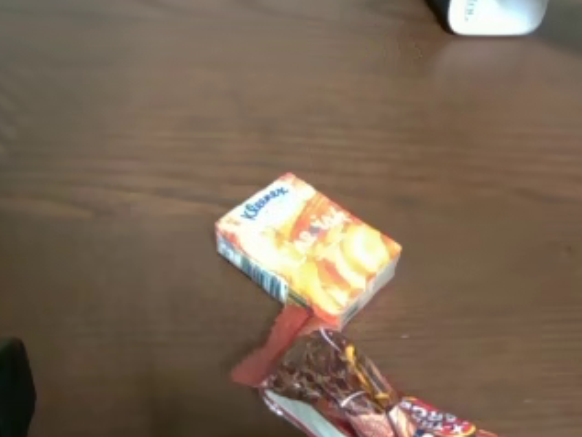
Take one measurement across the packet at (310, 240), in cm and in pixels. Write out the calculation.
Actual size: about 5.5 cm
Endpoints: (274, 296), (335, 203)
Size in pixels = sqrt((335 - 274)^2 + (296 - 203)^2) = 111 px
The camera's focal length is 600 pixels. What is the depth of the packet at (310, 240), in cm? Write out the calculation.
Distance from the camera = focal length * actual size / size in pixels = 600 * 5.5 / 111 = 29.7 cm
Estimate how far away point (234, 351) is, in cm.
26.4
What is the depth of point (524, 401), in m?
0.259
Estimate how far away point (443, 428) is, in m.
0.222
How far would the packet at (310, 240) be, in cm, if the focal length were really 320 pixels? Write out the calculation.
Distance from the camera = focal length * actual size / size in pixels = 320 * 5.5 / 111 = 15.9 cm
